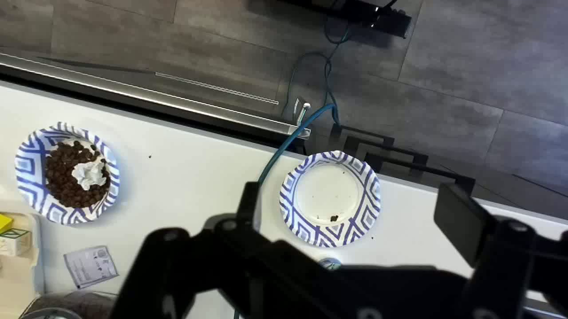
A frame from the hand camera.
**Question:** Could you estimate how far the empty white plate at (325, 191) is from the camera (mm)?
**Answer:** 514 millimeters

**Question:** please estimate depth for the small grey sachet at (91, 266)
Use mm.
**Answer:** 545 millimeters

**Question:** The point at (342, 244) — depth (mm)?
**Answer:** 496 millimeters

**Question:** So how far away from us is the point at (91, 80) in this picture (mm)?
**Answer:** 526 millimeters

